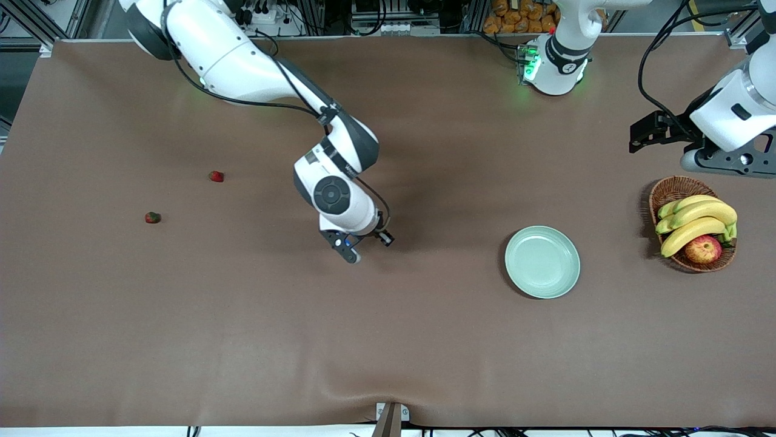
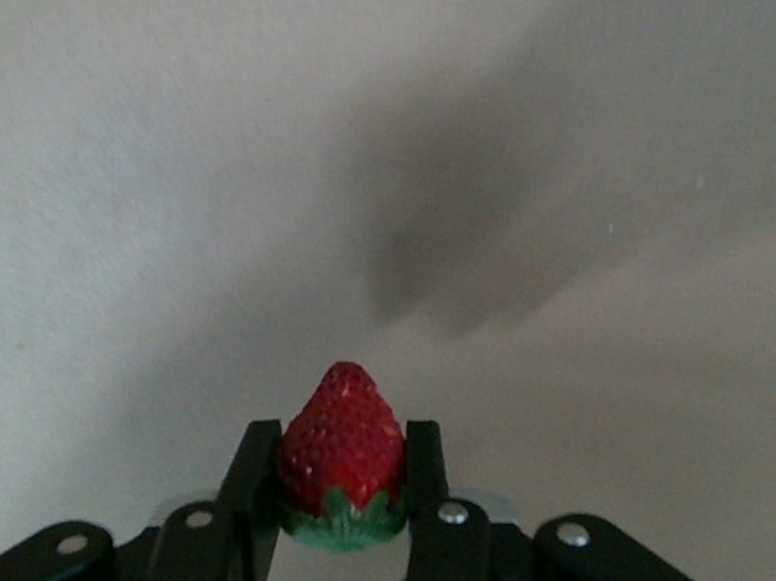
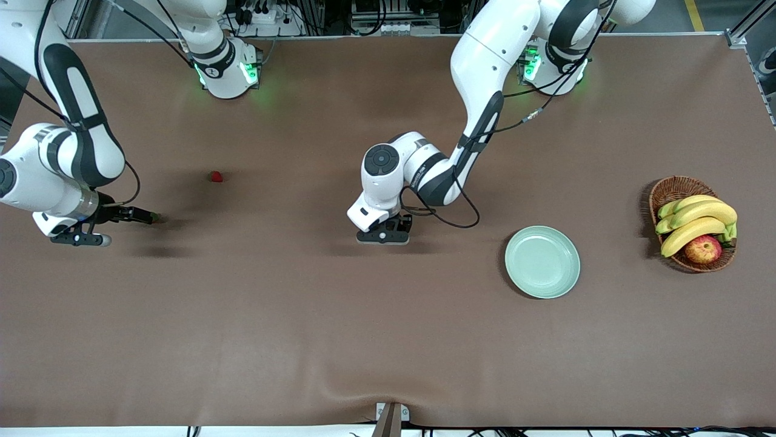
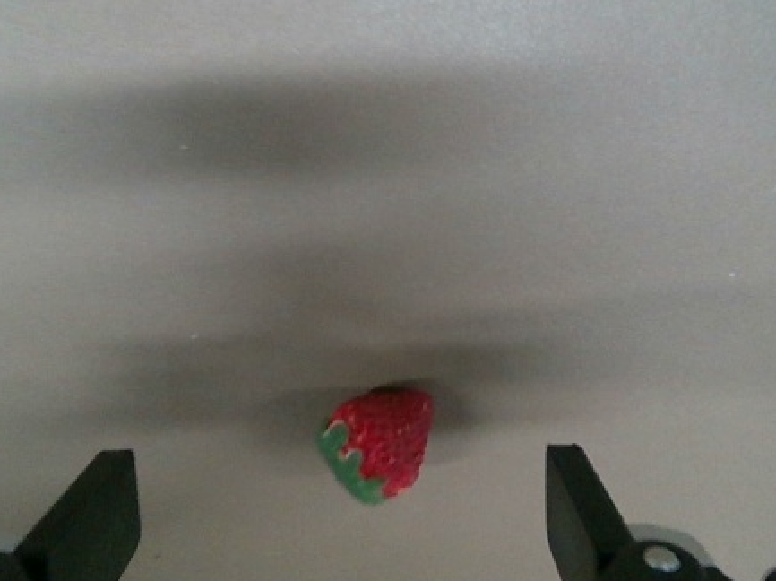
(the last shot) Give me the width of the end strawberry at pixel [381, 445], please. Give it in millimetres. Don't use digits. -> thirty-six millimetres
